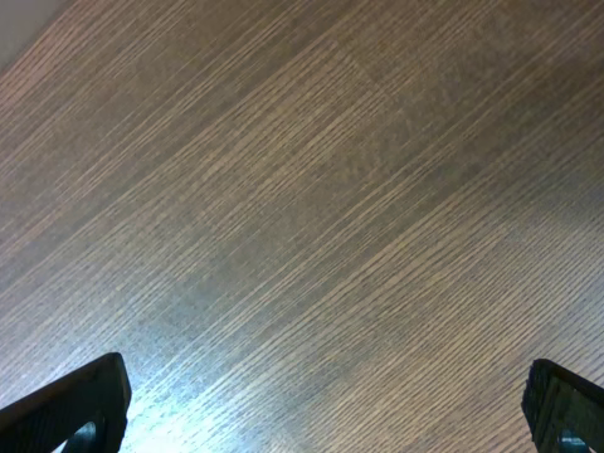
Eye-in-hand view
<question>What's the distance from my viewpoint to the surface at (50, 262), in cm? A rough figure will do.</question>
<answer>Depth: 27 centimetres.</answer>
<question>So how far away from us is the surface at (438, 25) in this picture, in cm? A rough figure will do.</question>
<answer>Somewhere near 22 centimetres.</answer>
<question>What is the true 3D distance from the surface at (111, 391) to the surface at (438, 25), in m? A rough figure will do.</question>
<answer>Looks like 0.23 metres.</answer>
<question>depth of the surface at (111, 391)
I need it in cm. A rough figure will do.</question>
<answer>Roughly 9 centimetres.</answer>
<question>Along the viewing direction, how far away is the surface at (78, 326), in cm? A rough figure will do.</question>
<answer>I'd say 26 centimetres.</answer>
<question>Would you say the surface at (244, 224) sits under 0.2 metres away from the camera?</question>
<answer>No.</answer>
